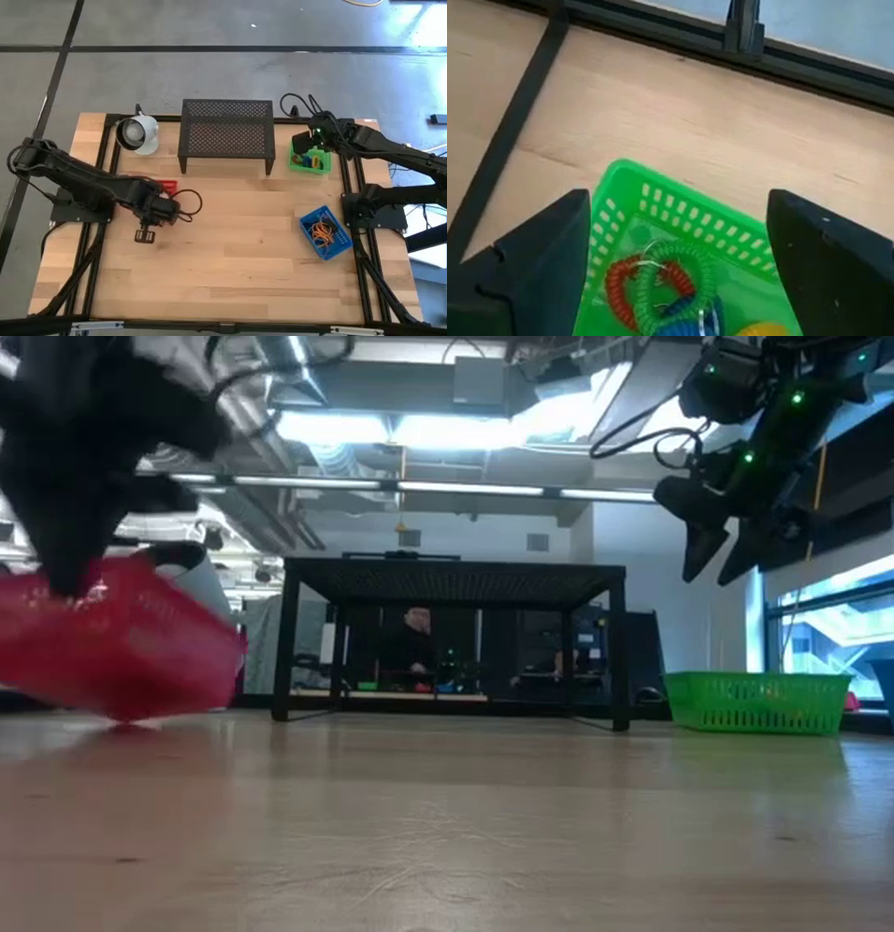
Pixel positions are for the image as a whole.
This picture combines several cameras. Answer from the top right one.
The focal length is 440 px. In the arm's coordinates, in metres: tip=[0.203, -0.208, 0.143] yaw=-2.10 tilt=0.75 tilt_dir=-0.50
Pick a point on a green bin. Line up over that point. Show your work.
Green bin: pixel (660, 211)
Going straight down, the gripper lands at: (669, 267)
Gap right in the picture ≈ -0.005 m
Gap up in the picture ≈ 0.031 m
Picture right, in the arm's axes = (cos(yaw), sin(yaw)) = (cos(-2.10), sin(-2.10)) = (-0.505, -0.863)
Picture up, in the arm's axes = (-sin(yaw), cos(yaw)) = (0.863, -0.505)
Move = gap right × picture right + gap up × picture up = -0.005 × (-0.505, -0.863) + 0.031 × (0.863, -0.505) = (0.029, -0.011) m
Target = tip + move = (0.203, -0.208) + (0.029, -0.011) = (0.232, -0.219) m
Length of the move = √(0.029² + (-0.011)²) = 0.031 m
Lined up before the move (within 0.02 m)? 0.031 ≥ 0.02, so no
